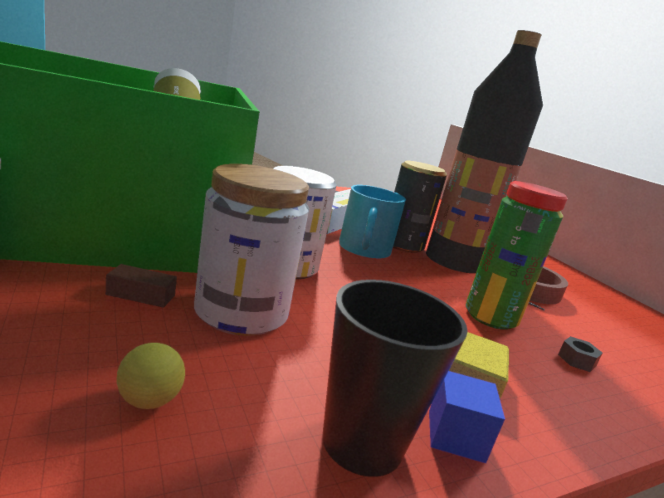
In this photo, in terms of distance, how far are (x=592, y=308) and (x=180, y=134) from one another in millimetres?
551

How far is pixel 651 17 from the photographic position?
219.1 centimetres

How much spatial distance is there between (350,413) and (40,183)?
1.105 ft

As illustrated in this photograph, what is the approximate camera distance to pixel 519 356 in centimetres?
44.3

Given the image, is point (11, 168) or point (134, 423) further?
point (11, 168)

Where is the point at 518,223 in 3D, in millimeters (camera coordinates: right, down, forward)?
(184, -25, 447)

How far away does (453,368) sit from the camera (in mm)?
364

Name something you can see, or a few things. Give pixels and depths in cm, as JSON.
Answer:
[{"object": "jar", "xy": [515, 254], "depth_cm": 45.4}, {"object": "ball", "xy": [150, 375], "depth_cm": 26.6}, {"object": "cube", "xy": [466, 417], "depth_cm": 29.1}, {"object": "block", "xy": [140, 285], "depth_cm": 38.8}]

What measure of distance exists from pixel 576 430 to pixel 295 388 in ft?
0.73

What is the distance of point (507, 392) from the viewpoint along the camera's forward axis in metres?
0.38

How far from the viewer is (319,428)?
0.980ft

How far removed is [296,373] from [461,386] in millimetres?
122

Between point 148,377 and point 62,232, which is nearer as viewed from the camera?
point 148,377

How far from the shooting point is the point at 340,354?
0.25 m

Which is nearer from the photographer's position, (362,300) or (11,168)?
(362,300)

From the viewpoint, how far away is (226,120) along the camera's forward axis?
0.41 metres

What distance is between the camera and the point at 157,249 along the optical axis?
447mm

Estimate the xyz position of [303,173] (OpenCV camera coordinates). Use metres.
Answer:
(-0.031, -0.081, 0.492)
